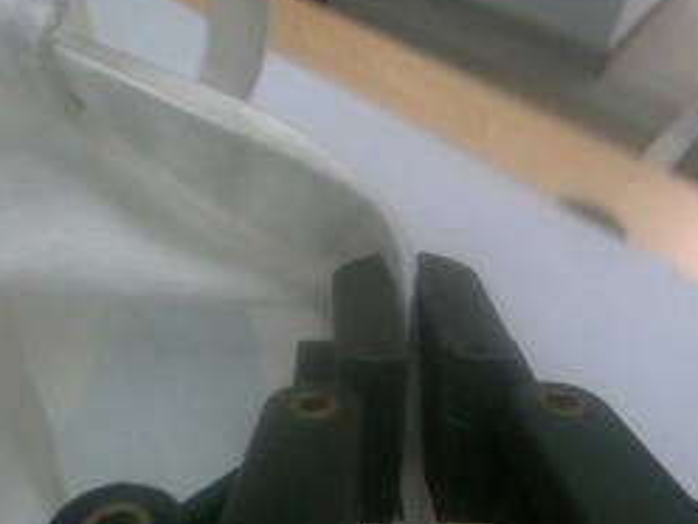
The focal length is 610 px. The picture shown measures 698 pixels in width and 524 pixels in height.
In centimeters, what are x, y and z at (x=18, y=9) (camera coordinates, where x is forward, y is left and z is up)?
(10.7, 5.8, 4.4)

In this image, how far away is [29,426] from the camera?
21.6cm

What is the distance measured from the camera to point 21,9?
0.351ft

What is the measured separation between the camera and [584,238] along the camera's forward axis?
0.319m

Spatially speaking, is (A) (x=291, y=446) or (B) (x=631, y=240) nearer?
(A) (x=291, y=446)

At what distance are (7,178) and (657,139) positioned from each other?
1548 mm

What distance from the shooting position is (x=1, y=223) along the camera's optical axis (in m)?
0.125

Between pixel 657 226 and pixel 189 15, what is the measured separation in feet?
1.119

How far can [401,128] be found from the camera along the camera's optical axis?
0.370 metres

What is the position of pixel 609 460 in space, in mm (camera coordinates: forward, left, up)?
(60, -26, -20)

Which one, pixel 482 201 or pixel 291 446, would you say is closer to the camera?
pixel 291 446

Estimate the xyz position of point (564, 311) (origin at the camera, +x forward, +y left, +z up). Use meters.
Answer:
(0.286, -0.101, -0.023)

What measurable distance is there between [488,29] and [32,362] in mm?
1690

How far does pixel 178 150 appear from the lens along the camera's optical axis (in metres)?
0.120

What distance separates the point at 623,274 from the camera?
303mm

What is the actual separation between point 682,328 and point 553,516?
0.862 ft

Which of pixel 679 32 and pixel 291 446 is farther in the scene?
pixel 679 32

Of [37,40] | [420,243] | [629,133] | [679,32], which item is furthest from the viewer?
[679,32]

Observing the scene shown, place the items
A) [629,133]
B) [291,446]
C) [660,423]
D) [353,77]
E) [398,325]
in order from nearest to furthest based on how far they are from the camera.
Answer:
[291,446]
[398,325]
[660,423]
[353,77]
[629,133]

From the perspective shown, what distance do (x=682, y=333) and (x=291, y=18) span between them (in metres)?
0.363

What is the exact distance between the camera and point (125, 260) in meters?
0.128

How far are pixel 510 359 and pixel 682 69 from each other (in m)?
1.862

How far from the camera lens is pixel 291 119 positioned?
36.9 cm
